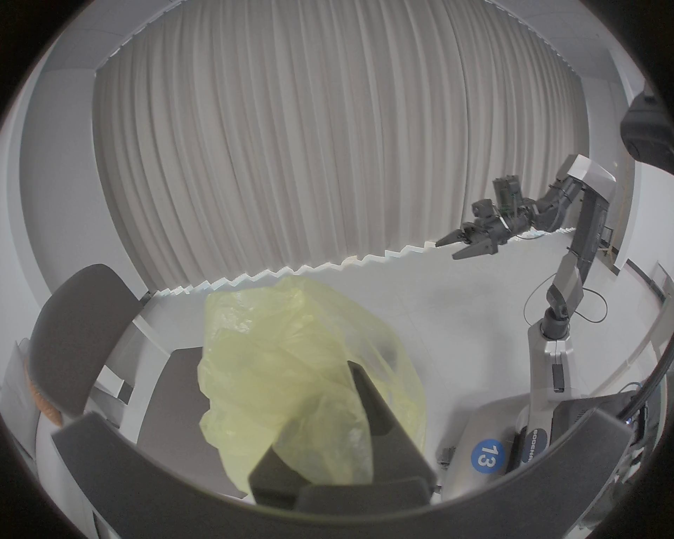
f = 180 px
How far is pixel x=199, y=171 from where the picture was taken, in meters? Tell me briefly.
Answer: Roughly 1.08 metres from the viewpoint.
How far is pixel x=419, y=207 from where the picture was taken, in meters? Tell me briefly.
Answer: Roughly 1.40 metres from the viewpoint.
How far is pixel x=407, y=274 from where the picture was taken, in meters? Tell me briefly.
Answer: Roughly 1.35 metres from the viewpoint.
